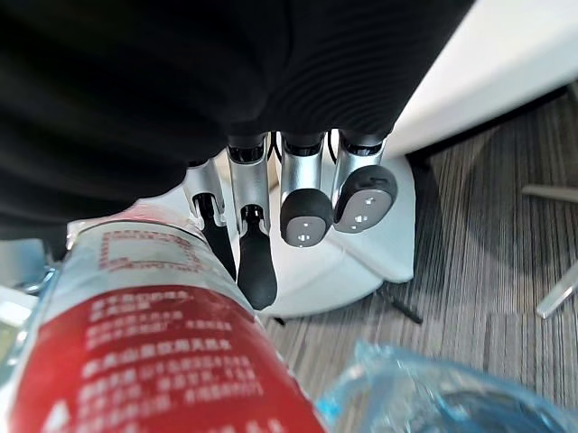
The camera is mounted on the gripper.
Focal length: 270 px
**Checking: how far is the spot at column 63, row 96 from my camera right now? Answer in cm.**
4.0

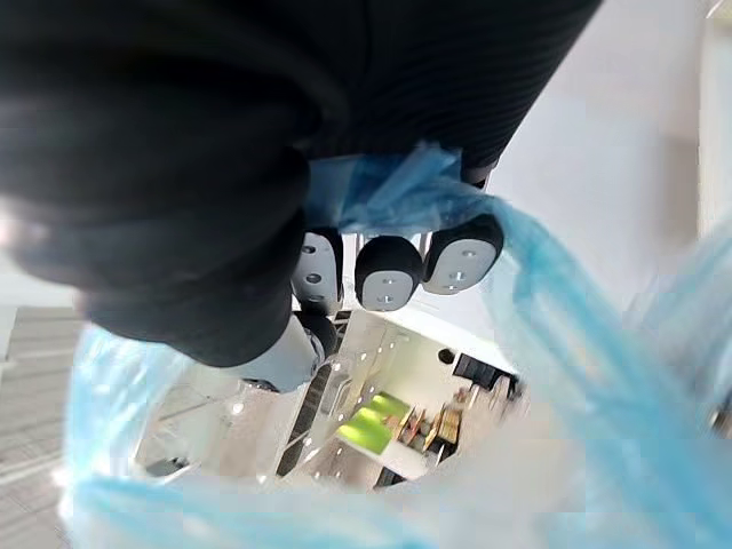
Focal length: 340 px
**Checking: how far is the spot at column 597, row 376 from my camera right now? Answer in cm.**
10.4

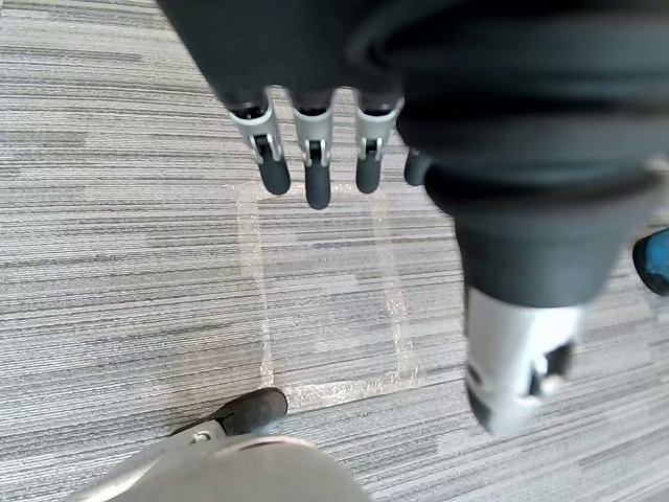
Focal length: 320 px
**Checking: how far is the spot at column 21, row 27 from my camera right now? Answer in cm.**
56.8

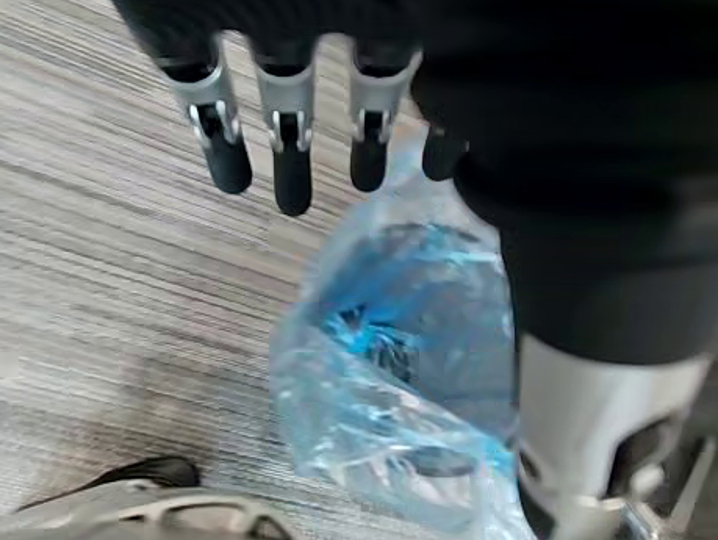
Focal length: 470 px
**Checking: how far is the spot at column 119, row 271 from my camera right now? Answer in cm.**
54.4

